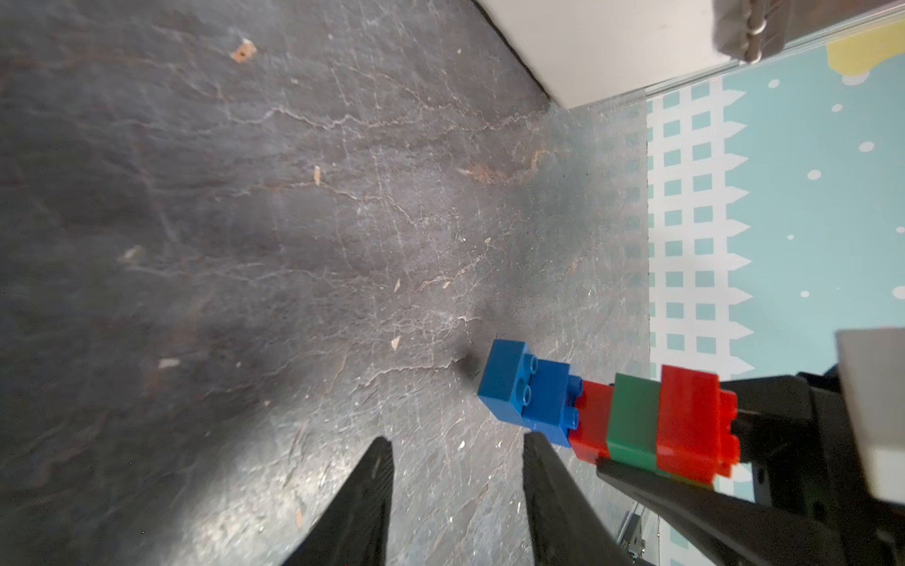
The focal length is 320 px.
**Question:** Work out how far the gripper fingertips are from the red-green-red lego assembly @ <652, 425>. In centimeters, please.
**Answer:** 10.1 cm

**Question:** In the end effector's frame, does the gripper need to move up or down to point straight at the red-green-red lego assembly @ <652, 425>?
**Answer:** down

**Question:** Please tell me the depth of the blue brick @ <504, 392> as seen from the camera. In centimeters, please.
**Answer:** 16.1 cm

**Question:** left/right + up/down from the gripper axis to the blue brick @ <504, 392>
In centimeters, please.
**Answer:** 2.5 cm to the right; 3.5 cm down

